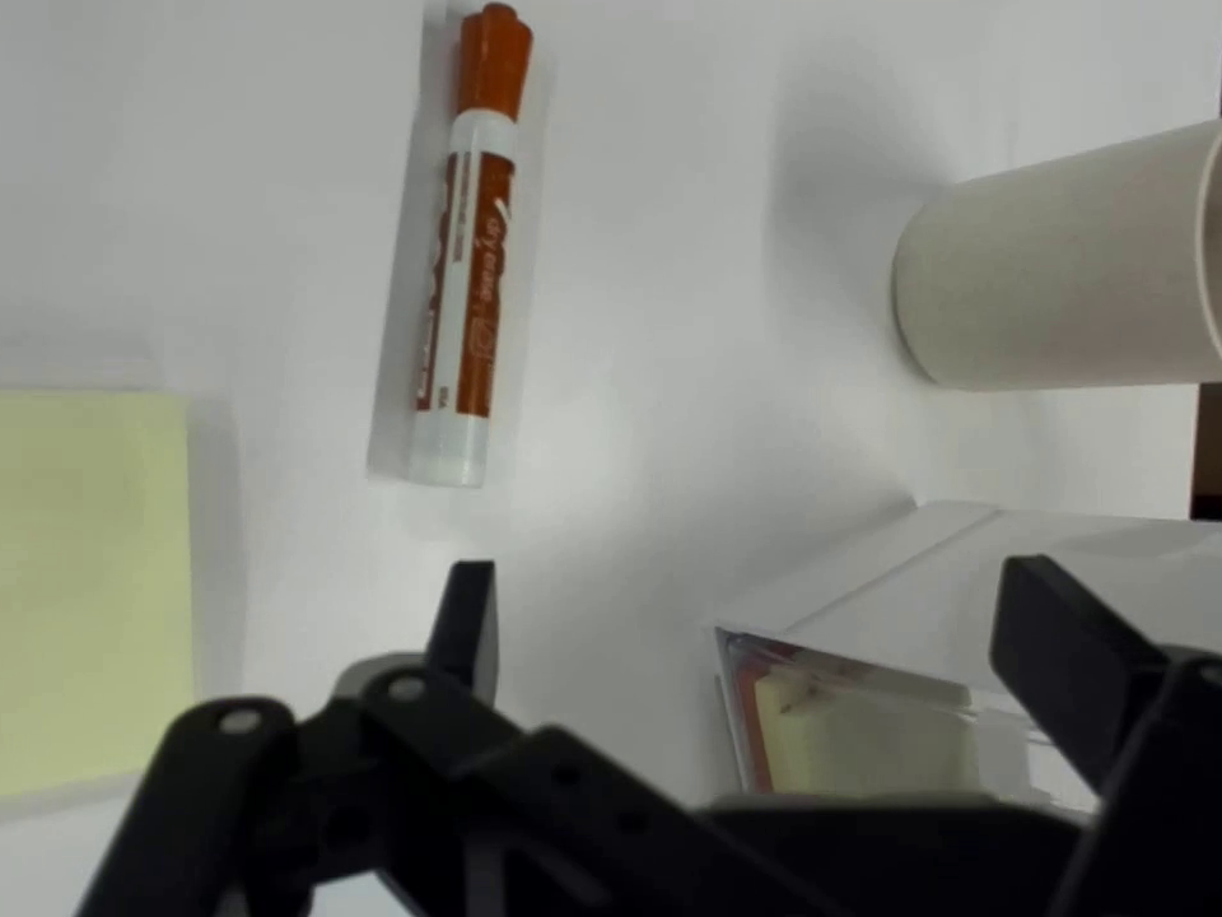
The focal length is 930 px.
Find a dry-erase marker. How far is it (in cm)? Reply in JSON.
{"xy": [474, 263], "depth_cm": 22.1}
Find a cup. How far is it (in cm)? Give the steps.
Location: (1081, 269)
Opposite edges: (1092, 150), (1104, 385)
Size in pixels = sqrt((1104 - 1092)**2 + (385 - 150)**2) = 235 px
Real size ~ 7.4 cm
Depth = focal length * real size / size in pixels = 930 * 7.4 / 235 = 29.3 cm
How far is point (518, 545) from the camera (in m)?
0.253
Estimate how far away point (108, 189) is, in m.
0.190
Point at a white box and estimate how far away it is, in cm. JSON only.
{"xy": [936, 594], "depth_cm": 27.1}
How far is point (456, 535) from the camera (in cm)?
24.1
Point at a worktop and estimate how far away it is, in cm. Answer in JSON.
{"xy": [686, 191], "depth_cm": 28.2}
